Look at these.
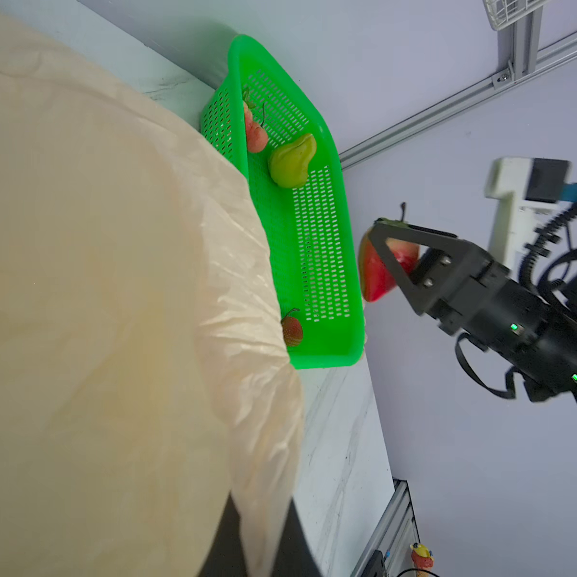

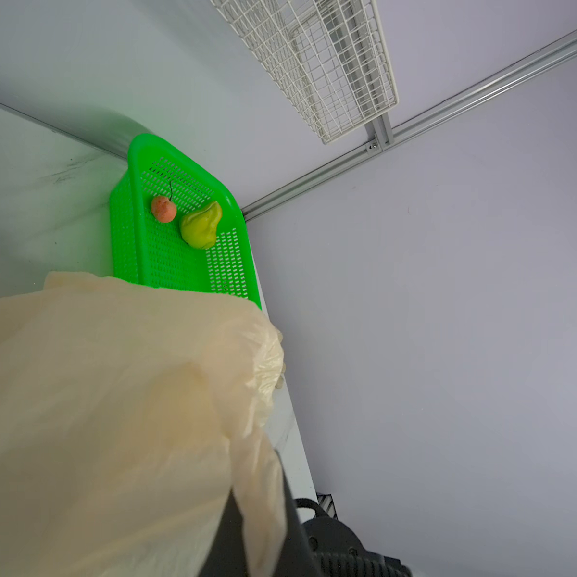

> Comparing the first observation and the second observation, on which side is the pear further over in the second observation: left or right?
Left.
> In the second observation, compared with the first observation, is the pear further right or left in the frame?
Left.
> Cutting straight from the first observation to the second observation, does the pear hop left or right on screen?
Left.
